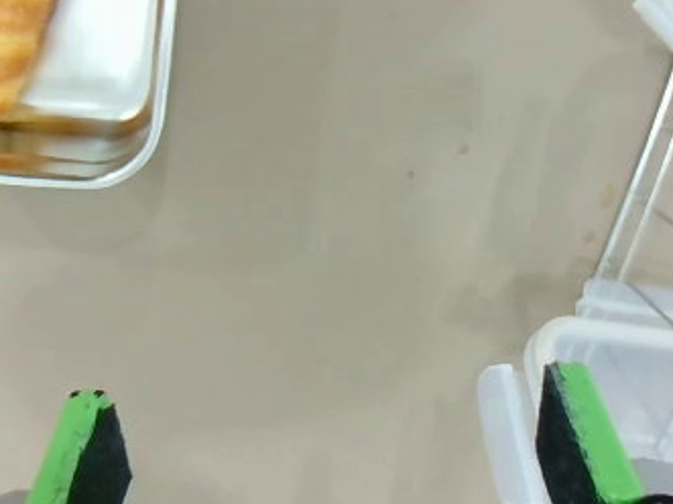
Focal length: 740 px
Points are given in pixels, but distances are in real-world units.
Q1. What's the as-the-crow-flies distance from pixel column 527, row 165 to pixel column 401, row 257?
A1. roughly 71 millimetres

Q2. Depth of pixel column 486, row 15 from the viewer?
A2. The depth is 296 millimetres.

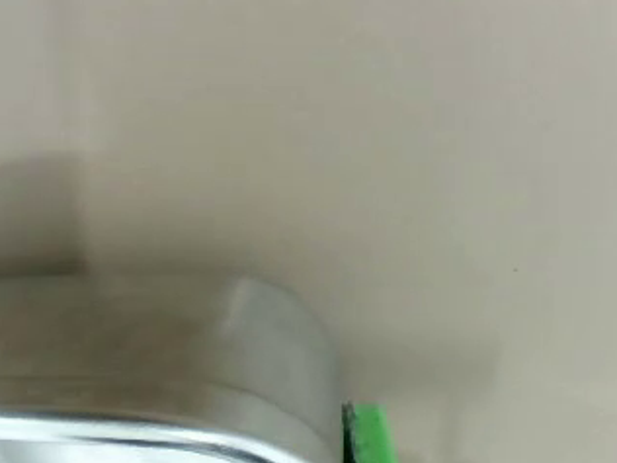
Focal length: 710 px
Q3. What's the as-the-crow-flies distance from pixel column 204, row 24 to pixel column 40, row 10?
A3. roughly 35 millimetres

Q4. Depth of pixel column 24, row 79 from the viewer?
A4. The depth is 140 millimetres.

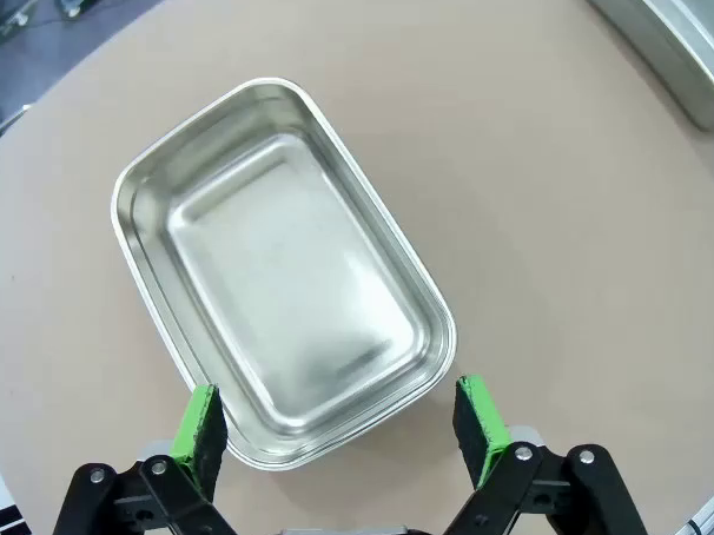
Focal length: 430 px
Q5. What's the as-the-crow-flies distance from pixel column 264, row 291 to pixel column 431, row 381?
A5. roughly 117 millimetres

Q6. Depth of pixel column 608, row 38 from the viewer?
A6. The depth is 268 millimetres.

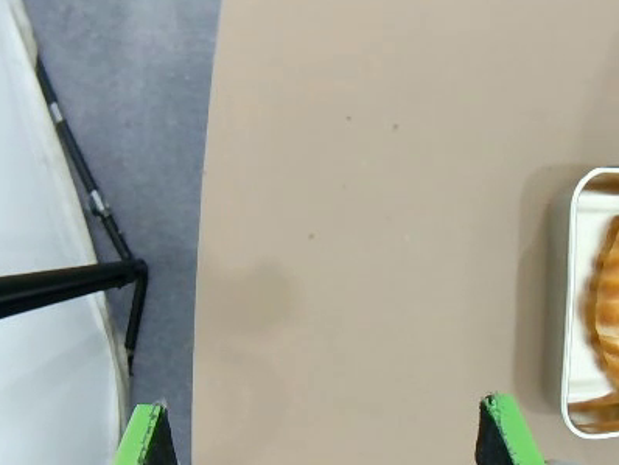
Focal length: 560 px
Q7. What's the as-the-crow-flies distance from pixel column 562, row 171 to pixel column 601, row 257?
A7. roughly 73 millimetres

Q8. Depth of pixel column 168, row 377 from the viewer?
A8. The depth is 1338 millimetres.

